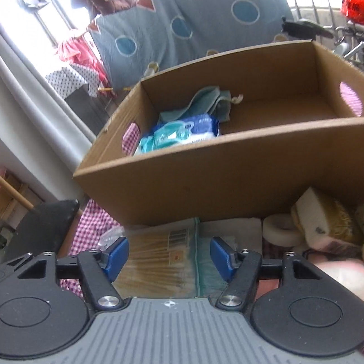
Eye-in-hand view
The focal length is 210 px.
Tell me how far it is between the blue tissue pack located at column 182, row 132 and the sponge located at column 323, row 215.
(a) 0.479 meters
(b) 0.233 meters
(b) 0.233 meters
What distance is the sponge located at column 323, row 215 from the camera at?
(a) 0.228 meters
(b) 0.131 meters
(b) 0.131 meters
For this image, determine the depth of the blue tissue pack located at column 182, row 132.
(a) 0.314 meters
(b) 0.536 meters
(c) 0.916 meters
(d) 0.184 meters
(a) 0.314 meters
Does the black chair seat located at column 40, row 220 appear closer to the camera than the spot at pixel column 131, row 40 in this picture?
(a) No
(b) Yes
(b) Yes
